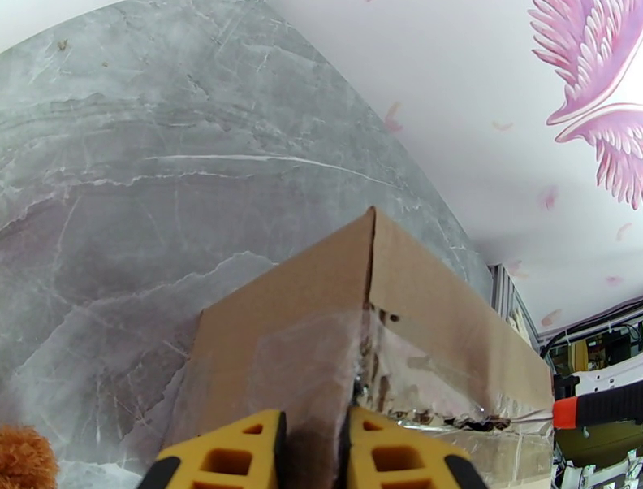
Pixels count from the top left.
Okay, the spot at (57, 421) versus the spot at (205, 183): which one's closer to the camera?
The spot at (57, 421) is closest.
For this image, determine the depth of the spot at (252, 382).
It's roughly 4.8 inches from the lens.
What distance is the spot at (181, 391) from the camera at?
The depth is 7.5 inches.
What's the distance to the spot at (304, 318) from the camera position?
Estimated at 4.6 inches.
